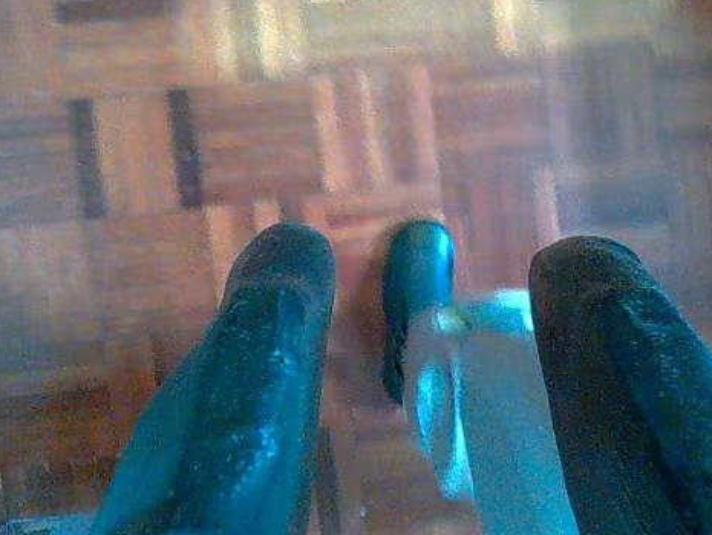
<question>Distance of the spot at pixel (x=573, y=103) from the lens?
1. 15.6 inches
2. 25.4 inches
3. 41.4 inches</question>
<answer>2</answer>
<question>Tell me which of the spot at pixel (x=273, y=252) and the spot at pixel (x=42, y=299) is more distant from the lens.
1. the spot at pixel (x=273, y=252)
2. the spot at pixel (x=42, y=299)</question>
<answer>2</answer>
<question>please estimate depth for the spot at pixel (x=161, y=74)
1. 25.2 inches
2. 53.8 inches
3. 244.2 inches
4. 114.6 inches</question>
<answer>1</answer>
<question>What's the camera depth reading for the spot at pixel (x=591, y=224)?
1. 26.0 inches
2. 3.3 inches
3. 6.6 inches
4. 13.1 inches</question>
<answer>1</answer>
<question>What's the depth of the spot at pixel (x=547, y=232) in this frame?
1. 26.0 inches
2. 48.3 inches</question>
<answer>1</answer>
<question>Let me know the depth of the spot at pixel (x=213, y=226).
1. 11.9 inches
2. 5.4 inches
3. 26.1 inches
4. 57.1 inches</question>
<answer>3</answer>
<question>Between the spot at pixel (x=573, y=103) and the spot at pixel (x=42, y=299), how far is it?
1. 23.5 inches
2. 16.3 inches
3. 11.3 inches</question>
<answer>1</answer>
